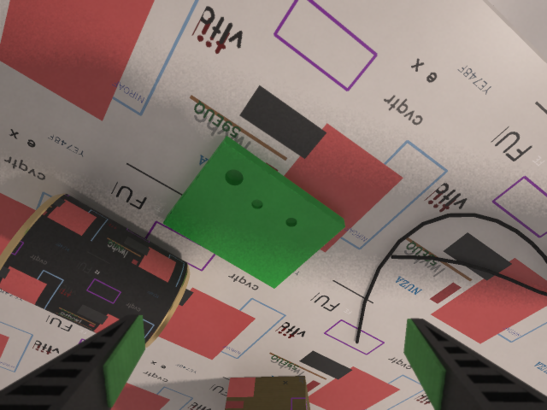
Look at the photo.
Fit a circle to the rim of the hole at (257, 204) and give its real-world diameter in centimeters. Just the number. 0.8
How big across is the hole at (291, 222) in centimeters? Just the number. 0.8
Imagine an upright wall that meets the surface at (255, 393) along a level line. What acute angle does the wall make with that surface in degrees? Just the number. 0
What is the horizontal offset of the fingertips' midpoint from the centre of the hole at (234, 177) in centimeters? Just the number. 3.5
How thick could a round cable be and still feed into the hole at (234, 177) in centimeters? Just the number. 1.2
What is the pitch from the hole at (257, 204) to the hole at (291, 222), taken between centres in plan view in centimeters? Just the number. 2.9
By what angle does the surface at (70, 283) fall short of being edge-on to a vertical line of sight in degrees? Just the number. 60
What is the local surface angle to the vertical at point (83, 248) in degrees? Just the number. 25
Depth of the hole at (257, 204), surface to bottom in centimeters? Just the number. 0.3
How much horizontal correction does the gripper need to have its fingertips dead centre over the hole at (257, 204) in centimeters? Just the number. 3.3
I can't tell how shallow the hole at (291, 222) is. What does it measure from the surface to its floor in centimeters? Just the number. 0.4
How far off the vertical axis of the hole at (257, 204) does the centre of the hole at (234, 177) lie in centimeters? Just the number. 2.6
